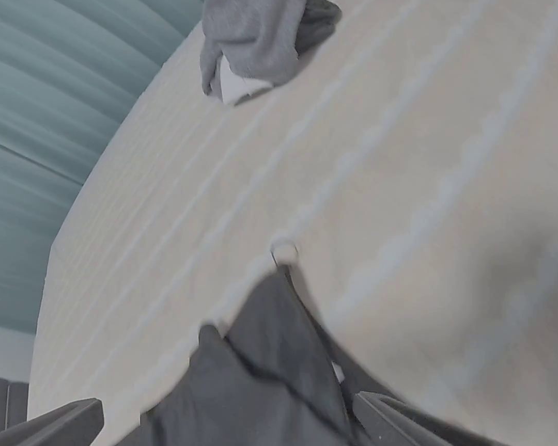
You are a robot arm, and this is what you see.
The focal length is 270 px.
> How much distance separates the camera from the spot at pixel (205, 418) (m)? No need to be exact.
About 0.17 meters
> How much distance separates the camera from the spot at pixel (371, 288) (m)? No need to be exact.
About 0.17 meters
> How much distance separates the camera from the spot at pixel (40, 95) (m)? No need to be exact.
About 0.97 meters
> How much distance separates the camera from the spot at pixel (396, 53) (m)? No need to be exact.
About 0.24 meters
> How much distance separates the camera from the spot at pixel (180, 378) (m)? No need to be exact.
About 0.20 meters
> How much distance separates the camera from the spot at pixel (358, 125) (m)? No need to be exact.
About 0.23 meters
